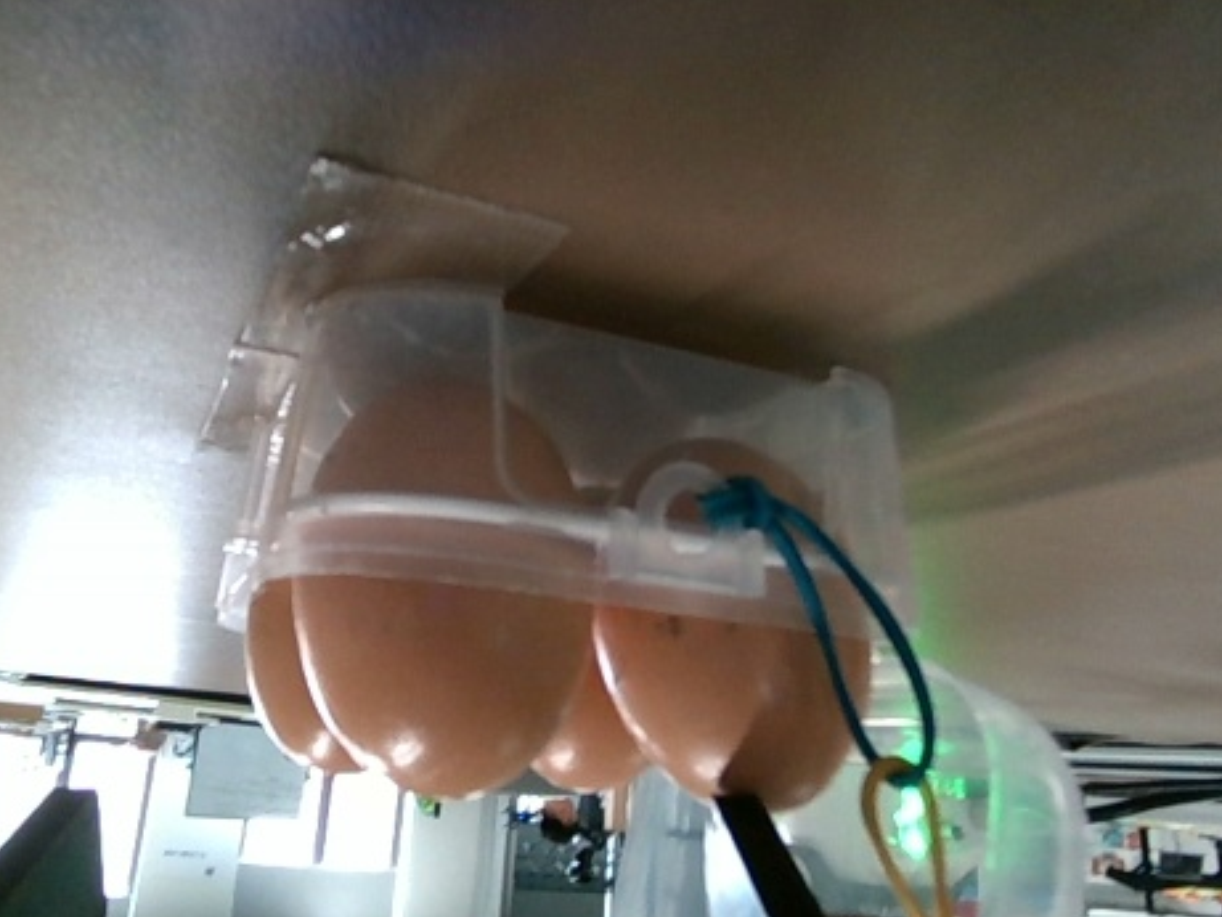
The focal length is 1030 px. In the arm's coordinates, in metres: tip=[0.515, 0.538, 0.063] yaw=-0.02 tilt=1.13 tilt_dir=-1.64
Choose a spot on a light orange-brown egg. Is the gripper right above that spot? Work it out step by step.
Light orange-brown egg: at (279, 690)
Where the gripper would land: (459, 408)
Gap right in the picture ≈ -0.024 m
Gap up in the picture ≈ 0.006 m (measured in the arm's xy plane; from this camera angle, the point appears below the landing spot)
Picture right, in the arm's axes = (cos(yaw), sin(yaw)) = (cos(-0.02), sin(-0.02)) = (1.000, -0.020)
Picture up, in the arm's axes = (-sin(yaw), cos(yaw)) = (0.020, 1.000)
Move = gap right × picture right + gap up × picture up = -0.024 × (1.000, -0.020) + 0.006 × (0.020, 1.000) = (-0.024, 0.006) m
Target = tip + move = (0.515, 0.538) + (-0.024, 0.006) = (0.491, 0.544) m
Length of the move = √((-0.024)² + 0.006²) = 0.025 m
Lined up (within 0.02 m)? 0.025 ≥ 0.02, so no
